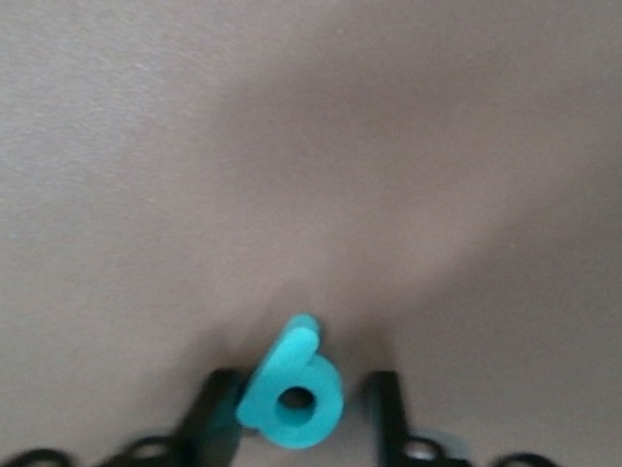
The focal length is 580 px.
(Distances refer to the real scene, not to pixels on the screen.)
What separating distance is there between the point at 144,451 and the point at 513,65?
0.118 metres

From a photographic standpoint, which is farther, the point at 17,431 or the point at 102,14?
the point at 17,431

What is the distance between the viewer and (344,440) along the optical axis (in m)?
0.162

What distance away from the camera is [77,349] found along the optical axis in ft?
0.524

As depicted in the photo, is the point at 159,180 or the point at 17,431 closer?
the point at 159,180

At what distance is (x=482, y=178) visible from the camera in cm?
14.2

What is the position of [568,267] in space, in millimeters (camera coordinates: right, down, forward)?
(67, 9, 146)

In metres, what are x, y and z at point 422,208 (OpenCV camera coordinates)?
(0.028, -0.006, 0.145)

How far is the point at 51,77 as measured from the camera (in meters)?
0.141

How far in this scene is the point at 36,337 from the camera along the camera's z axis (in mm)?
159

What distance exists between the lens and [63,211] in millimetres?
150

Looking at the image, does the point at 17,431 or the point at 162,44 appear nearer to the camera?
the point at 162,44

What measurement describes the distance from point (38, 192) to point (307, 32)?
0.079 metres

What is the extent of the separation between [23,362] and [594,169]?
157 mm

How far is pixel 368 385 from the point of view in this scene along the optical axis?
15.8 cm

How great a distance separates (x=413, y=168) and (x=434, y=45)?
0.098ft

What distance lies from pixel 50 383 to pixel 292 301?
70mm

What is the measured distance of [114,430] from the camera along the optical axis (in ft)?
0.542

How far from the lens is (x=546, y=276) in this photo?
14.7cm

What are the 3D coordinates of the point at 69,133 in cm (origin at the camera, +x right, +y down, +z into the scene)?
(-5.9, -2.5, 14.5)

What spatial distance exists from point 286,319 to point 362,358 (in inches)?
0.90
